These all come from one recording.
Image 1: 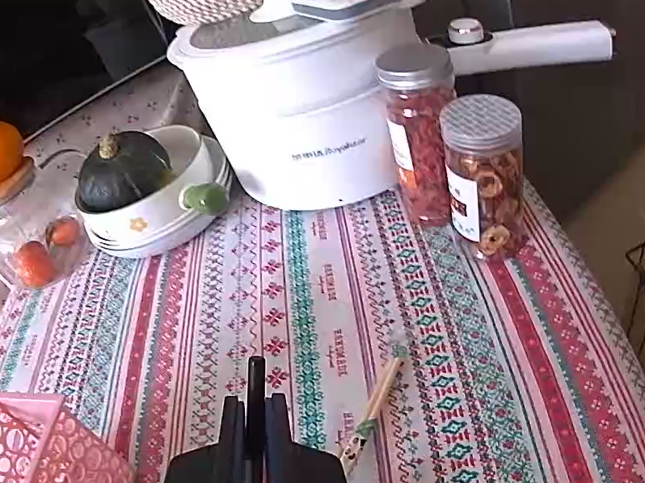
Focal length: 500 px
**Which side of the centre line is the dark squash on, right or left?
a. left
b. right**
a.

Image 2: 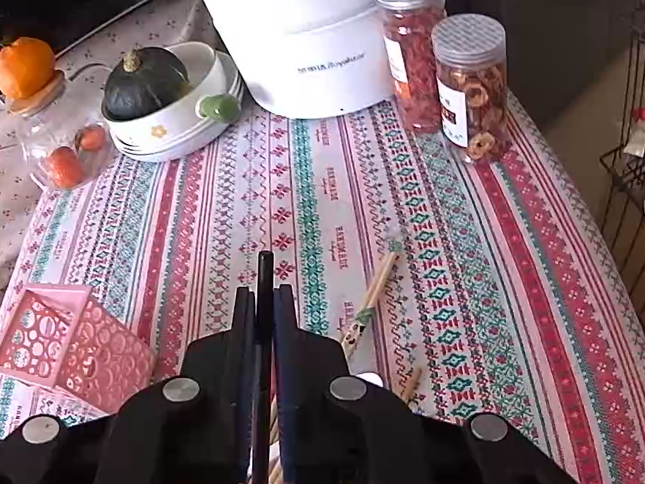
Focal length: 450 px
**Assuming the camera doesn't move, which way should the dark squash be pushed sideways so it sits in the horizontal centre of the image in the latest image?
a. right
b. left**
a.

